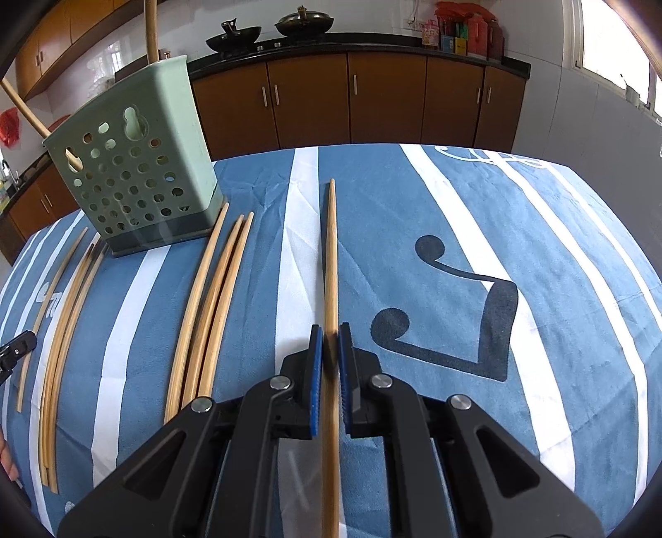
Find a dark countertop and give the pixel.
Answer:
(413, 47)

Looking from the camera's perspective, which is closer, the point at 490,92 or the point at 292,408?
the point at 292,408

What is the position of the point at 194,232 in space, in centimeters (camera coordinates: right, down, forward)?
(-11.3, -3.0, 18.9)

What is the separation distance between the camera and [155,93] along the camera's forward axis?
0.10m

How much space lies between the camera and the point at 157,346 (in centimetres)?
12.8

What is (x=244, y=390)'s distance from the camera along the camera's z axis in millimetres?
113

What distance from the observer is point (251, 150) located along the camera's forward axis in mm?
1208

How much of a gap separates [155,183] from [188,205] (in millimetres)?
33

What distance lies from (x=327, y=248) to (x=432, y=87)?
4.526ft

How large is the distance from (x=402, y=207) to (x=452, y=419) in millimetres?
176

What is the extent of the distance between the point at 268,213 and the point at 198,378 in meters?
0.14

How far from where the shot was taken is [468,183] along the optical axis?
0.23 meters

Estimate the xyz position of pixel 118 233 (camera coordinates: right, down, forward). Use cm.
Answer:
(-19.4, -3.2, 17.1)

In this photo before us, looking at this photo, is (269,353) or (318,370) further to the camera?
(269,353)

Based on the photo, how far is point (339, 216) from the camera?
0.649ft

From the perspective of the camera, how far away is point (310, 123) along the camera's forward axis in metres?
1.15

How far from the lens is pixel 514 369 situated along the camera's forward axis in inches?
4.23

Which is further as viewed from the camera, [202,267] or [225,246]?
[225,246]
